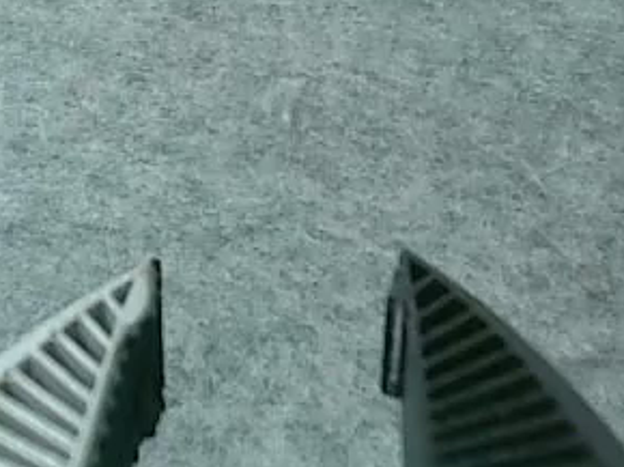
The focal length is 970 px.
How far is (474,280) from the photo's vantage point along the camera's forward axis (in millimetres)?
277

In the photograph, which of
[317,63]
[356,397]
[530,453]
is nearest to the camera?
[530,453]

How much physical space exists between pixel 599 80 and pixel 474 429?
0.262 meters

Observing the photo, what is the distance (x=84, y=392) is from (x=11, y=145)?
0.196m

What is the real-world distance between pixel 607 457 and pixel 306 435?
0.153 m

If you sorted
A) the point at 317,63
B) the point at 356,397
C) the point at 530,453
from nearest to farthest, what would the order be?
the point at 530,453 → the point at 356,397 → the point at 317,63

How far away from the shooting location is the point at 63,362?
110mm

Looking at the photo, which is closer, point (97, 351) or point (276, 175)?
point (97, 351)

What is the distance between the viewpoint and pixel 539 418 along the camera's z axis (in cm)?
10.0

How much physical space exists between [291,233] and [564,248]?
0.080 m

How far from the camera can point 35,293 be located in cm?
25.4

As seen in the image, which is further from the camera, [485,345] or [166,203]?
[166,203]

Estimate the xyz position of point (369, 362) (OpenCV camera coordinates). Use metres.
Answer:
(0.015, 0.033, 0.256)

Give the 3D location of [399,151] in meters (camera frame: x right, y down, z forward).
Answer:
(0.027, -0.026, 0.304)

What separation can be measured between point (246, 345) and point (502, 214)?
0.297ft

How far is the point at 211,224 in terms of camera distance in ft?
0.906

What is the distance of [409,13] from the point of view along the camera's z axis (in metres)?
0.346

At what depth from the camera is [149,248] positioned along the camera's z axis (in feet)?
0.879

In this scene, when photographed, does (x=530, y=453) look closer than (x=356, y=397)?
Yes

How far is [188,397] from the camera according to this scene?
243 mm

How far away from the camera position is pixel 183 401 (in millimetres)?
242

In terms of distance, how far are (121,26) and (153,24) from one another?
0.036 ft

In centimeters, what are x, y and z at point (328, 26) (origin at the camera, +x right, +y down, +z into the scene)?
(0.6, -7.2, 33.6)
